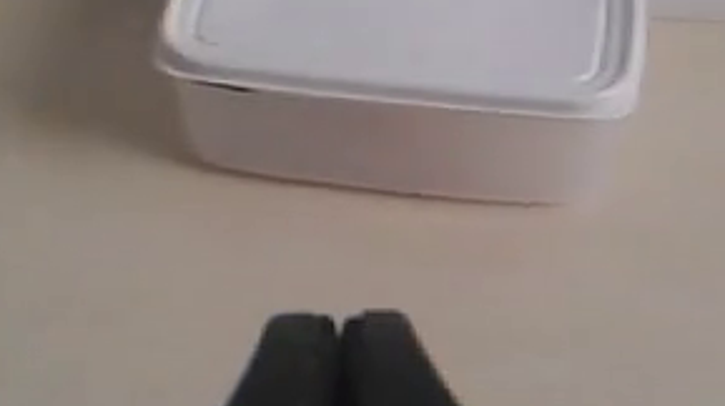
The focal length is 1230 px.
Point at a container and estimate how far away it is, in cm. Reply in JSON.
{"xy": [405, 33], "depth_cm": 49.4}
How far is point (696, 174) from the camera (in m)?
0.517
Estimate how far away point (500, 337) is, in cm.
45.8
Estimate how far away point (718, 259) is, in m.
0.481
